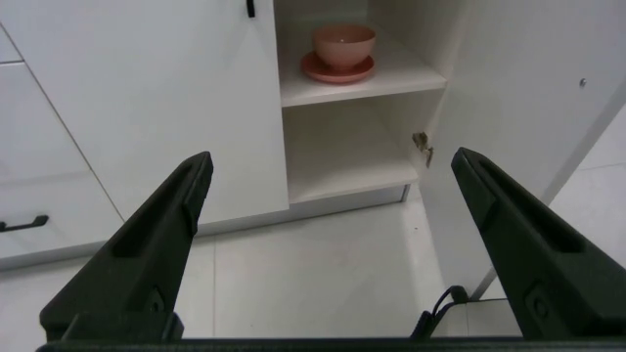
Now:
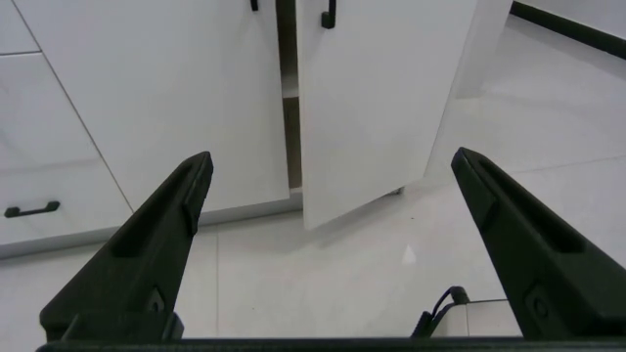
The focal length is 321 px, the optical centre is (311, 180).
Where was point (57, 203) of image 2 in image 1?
[45, 218]
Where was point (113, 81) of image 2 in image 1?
[102, 91]
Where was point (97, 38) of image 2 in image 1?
[83, 46]
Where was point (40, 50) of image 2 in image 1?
[22, 59]
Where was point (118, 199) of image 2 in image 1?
[109, 212]
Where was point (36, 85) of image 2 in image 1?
[19, 96]
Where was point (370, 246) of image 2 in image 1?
[373, 257]
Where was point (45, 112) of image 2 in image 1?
[29, 124]
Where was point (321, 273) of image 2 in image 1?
[322, 286]
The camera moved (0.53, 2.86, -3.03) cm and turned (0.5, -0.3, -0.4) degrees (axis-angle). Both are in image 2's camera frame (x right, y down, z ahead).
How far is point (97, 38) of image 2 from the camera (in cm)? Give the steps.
Match in image 1: (83, 46)
Lens distortion: small
Without the rotation = (83, 46) rotated by (-0.5, 0.3, 0.4) degrees = (87, 48)
Shift in x = 87 - 97 = -10 px
Pixels from centre = 87 - 311 = -224 px
Depth = (focal length × move right - pixels from centre × move ahead) / shift = (321 × 0.53 - (-224) × (-3.03)) / (-10) = (170.13 - 678.72) / (-10) = -508.59 / (-10) = 50.9 cm
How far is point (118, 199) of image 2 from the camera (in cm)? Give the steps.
Match in image 1: (109, 212)
Lens distortion: small
Without the rotation = (109, 212) rotated by (-0.5, 0.3, 0.4) degrees = (111, 213)
Shift in y = 213 - 199 = 14 px
Pixels from centre = 213 - 180 = 33 px
Depth = (focal length × move down - pixels from centre × move ahead) / shift = (321 × 2.86 - 33 × (-3.03)) / 14 = (918.06 - (-99.99)) / 14 = 1018.05 / 14 = 72.7 cm
